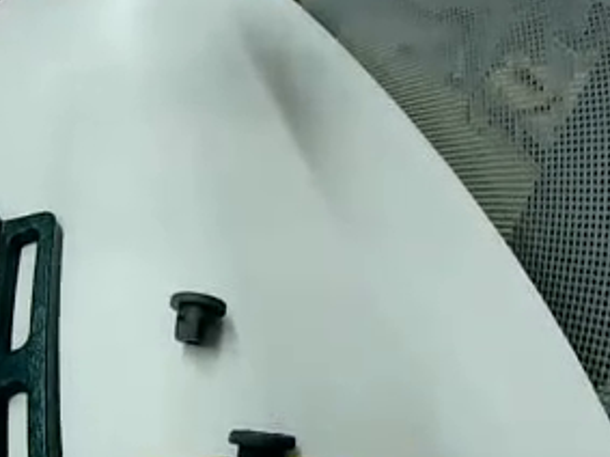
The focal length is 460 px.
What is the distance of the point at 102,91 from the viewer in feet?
0.866

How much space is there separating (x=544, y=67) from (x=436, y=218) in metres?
0.111

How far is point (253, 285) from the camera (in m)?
0.165

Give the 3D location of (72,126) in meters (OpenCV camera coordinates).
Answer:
(-0.133, -0.062, 0.236)

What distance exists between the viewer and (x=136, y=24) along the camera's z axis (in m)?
0.349

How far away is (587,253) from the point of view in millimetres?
178

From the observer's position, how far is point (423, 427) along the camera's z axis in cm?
13.0

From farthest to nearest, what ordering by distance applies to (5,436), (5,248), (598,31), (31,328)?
(598,31), (5,248), (31,328), (5,436)

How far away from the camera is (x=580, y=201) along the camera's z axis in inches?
7.31

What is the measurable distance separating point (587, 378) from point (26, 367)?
0.204 m

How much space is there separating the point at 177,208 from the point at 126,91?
0.396 feet

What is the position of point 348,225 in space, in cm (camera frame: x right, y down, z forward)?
(1.8, -0.2, 19.0)

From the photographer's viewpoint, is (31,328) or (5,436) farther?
(31,328)

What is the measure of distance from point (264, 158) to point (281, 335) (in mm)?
97

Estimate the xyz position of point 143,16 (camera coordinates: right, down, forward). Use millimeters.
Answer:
(-141, -197, 366)

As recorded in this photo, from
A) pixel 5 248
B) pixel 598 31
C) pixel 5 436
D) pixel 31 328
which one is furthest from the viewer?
pixel 598 31

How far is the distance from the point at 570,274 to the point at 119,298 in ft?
0.630

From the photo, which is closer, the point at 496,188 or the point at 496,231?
the point at 496,231

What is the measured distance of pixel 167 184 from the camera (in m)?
0.201

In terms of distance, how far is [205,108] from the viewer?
248mm

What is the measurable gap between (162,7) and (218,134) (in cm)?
23.7

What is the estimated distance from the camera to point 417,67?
0.892 ft

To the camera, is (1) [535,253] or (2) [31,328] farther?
(1) [535,253]
